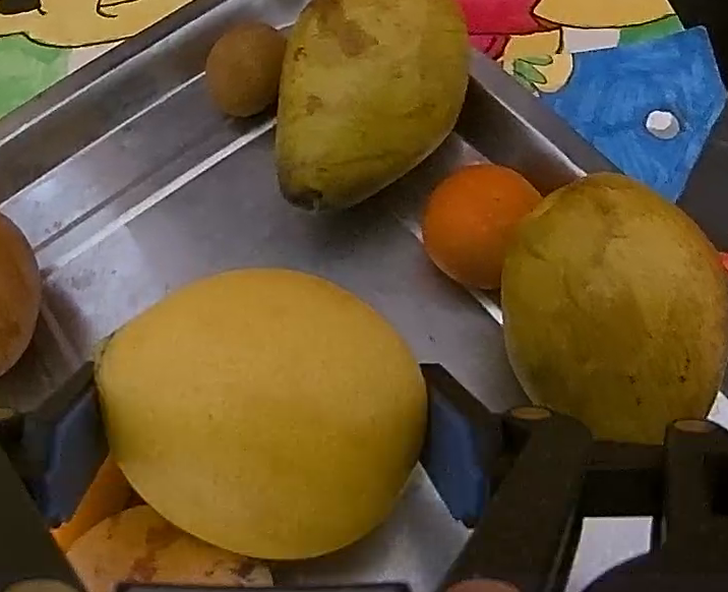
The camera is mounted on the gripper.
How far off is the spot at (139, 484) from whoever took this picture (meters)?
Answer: 0.123 meters.
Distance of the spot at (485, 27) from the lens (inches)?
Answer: 9.9 inches.
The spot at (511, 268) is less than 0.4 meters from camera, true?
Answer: Yes.
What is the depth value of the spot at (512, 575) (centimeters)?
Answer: 7.0 centimeters.
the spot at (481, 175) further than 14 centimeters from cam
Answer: Yes.
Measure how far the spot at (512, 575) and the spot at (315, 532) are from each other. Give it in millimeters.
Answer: 58 millimeters.
